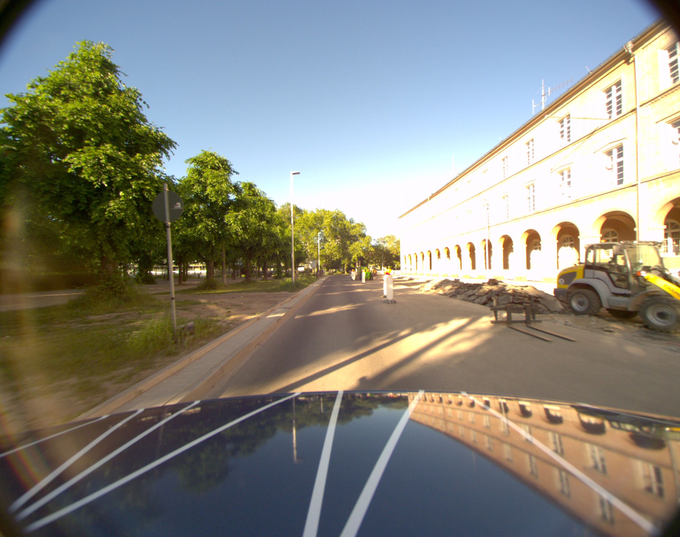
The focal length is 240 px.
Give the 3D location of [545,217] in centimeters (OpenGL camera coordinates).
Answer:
(1639, 430, -1922)

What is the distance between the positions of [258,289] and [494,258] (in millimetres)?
23929

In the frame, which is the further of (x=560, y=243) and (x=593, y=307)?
(x=560, y=243)

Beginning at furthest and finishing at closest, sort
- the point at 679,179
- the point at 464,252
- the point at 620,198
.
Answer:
the point at 464,252 > the point at 620,198 > the point at 679,179

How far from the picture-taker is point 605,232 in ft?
58.4

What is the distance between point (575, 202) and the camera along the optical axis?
1654cm

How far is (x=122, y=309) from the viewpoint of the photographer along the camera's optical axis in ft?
29.4

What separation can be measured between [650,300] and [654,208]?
11.3 meters

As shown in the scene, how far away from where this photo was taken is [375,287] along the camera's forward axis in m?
21.2

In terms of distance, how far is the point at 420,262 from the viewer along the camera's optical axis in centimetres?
4637

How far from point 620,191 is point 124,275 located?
86.2 feet

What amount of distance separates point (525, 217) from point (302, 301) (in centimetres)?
2133

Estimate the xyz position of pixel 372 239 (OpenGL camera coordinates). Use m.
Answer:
(9.03, 9.23, -68.91)

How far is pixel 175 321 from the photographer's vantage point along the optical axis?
735 centimetres

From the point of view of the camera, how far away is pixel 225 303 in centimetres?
1079

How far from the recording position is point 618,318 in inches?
303

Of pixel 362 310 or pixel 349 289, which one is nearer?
pixel 362 310

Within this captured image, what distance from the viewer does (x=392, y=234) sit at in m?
73.2

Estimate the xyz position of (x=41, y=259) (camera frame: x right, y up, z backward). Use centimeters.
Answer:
(-2758, 106, -2197)

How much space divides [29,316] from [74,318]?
207 centimetres

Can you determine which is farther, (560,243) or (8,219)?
(560,243)

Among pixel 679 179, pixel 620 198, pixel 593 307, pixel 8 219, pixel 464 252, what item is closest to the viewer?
pixel 593 307

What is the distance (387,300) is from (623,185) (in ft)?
52.2
